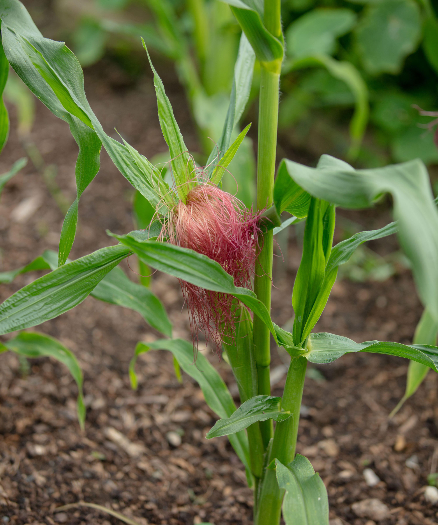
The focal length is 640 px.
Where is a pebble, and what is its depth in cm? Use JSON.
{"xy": [370, 509], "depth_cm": 66.7}
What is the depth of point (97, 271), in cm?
49.4
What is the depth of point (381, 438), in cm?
78.0
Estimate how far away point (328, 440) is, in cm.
78.2
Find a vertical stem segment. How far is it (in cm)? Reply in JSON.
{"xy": [266, 249], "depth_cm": 52.4}
